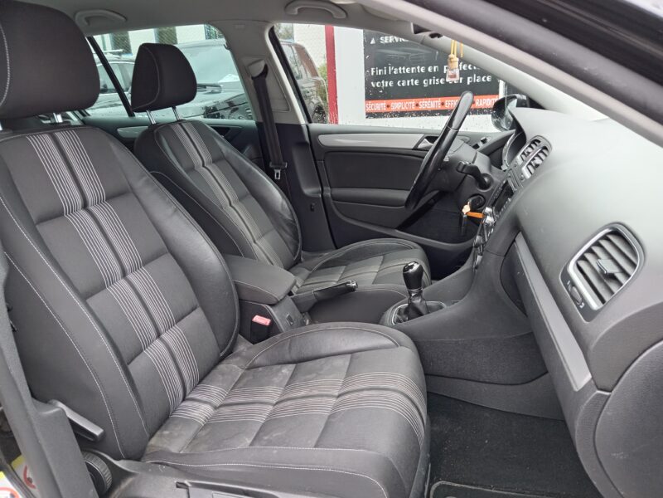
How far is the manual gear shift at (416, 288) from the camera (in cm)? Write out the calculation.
Endpoints: (413, 261), (413, 319)
True span ≈ 14.9 cm
Apparent span = 319 − 261 = 58 px
Focal length ≈ 480 px
Depth = focal length × true span / apparent span = 480 × 14.9 / 58 = 123.3 cm
